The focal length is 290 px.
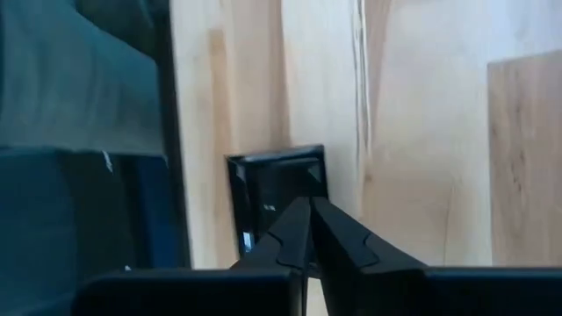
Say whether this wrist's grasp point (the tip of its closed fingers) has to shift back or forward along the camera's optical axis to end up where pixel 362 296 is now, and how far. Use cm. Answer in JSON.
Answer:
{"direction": "back", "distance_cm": 5.4}

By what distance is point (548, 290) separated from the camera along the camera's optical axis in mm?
35

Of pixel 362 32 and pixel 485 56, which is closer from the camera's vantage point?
pixel 485 56

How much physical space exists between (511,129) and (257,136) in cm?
12.0

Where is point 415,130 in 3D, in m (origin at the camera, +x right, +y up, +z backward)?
(0.055, 0.012, -0.121)

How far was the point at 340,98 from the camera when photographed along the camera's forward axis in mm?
139

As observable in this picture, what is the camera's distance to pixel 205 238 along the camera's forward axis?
0.20 m

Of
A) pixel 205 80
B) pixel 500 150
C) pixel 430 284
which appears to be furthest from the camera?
pixel 205 80

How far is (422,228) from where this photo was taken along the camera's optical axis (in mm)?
123

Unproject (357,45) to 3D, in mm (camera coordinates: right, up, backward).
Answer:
(33, 53, -132)

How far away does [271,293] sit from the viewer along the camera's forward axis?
1.39 inches

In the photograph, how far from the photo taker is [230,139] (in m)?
0.18

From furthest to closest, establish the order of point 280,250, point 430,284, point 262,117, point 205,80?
1. point 205,80
2. point 262,117
3. point 280,250
4. point 430,284

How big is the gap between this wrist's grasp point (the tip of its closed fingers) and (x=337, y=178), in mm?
38

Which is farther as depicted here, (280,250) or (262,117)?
(262,117)

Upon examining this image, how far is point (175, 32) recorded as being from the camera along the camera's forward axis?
204 millimetres

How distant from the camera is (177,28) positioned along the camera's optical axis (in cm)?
20.1

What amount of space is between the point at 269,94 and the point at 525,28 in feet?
0.37

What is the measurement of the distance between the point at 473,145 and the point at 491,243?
0.04 meters

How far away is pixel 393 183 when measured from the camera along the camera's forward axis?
0.13 metres

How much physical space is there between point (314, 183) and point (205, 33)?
0.12 meters

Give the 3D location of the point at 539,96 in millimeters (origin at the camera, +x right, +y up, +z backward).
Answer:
(88, 21, -98)

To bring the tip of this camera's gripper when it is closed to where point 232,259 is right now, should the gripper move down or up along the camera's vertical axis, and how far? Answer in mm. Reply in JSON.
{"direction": "down", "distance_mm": 49}

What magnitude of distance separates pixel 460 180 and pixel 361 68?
2.52 inches

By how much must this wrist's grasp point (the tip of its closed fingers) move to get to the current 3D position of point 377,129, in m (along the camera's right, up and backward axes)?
(0.031, 0.032, -0.021)

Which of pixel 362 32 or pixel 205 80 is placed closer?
pixel 362 32

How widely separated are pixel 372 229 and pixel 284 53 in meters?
0.10
